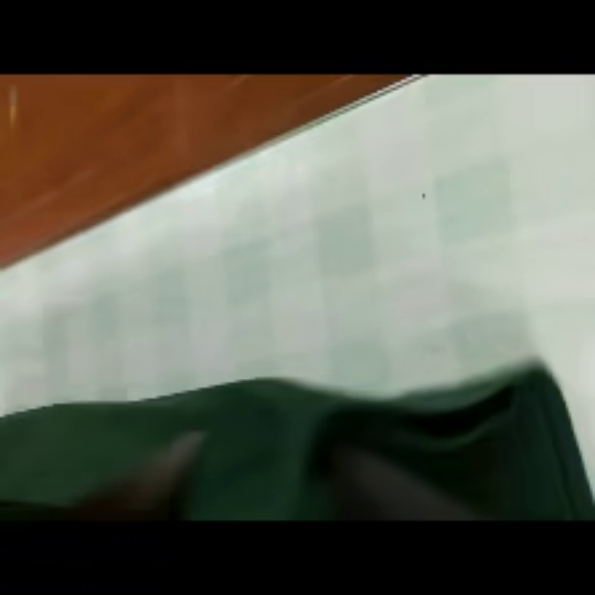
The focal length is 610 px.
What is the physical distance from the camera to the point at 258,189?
1.389ft

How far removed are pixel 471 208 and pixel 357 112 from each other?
10.1 centimetres

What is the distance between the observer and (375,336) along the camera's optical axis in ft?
1.18

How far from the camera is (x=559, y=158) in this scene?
301 millimetres

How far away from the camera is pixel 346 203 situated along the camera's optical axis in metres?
0.38

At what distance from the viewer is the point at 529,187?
0.31m

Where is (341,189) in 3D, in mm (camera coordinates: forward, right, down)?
(380, 52, -88)

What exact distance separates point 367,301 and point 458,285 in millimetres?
55

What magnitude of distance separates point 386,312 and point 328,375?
0.06 m

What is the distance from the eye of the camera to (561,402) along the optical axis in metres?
0.29

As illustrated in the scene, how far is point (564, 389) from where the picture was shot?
29.5 centimetres

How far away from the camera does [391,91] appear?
0.36m

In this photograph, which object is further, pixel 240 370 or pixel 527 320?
pixel 240 370

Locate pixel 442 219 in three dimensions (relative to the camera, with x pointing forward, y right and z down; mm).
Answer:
(337, 102, -62)

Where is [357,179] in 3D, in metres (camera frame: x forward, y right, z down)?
(0.374, 0.061, -0.093)

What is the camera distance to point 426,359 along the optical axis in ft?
1.11

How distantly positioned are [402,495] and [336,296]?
0.24m

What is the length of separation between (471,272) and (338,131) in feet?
0.42

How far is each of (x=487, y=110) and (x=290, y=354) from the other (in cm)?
18.2
